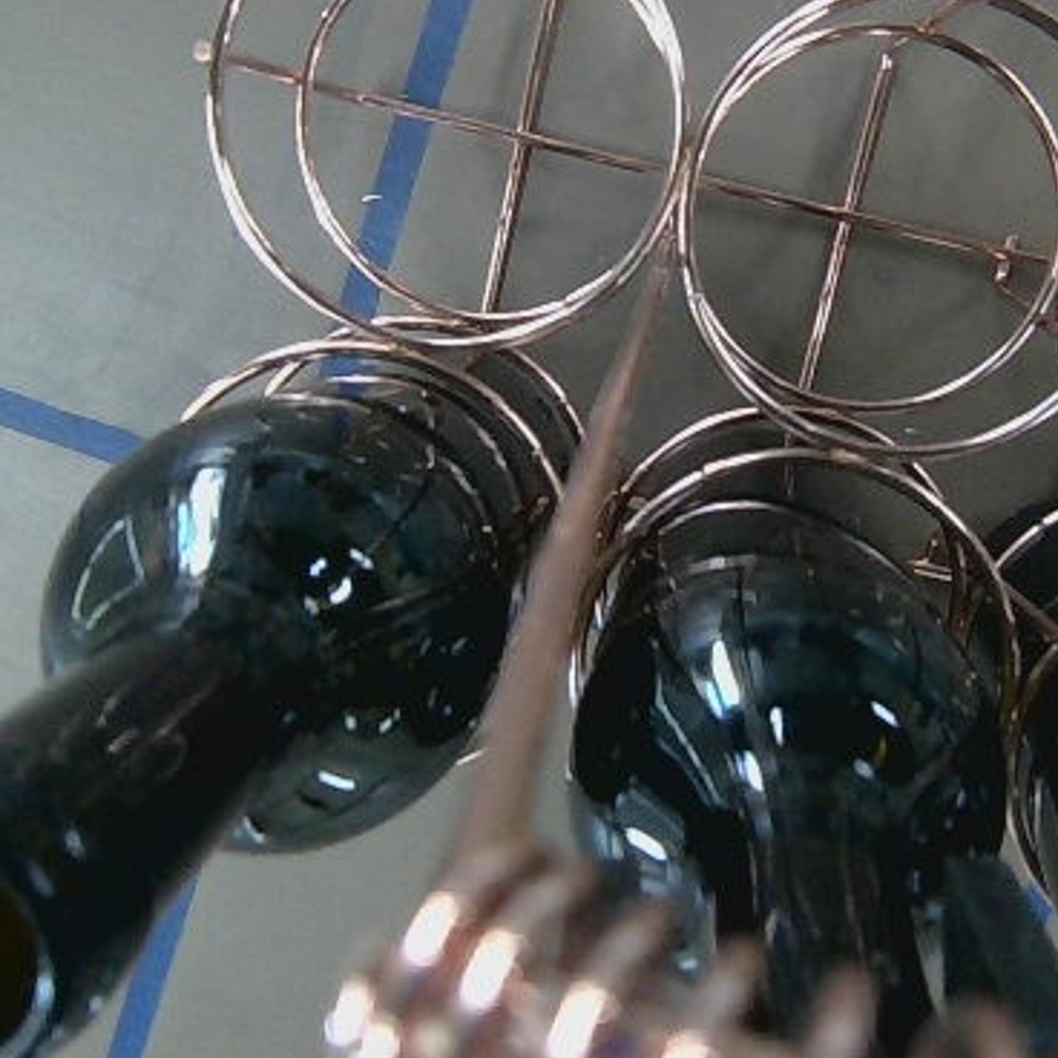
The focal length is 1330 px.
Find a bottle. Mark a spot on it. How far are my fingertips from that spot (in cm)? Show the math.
Where the fingertips would meet: at (791, 939), depth ≈ 16.0 cm
Bottle: at (277, 593), depth ≈ 17.5 cm
Forward = object depth - fingertip depth = 17.5 - 16.0 = 1.5 cm
Right of the fingertips ≈ -6.7 cm
Down from the fingertips ≈ -4.0 cm
Total distance = √(forward² + right² + down²) = √(1.5² + (-6.7)² + (-4.0)²) = 7.9 cm
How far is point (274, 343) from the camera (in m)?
0.357
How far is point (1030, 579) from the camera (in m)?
0.302
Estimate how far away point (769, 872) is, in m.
0.142
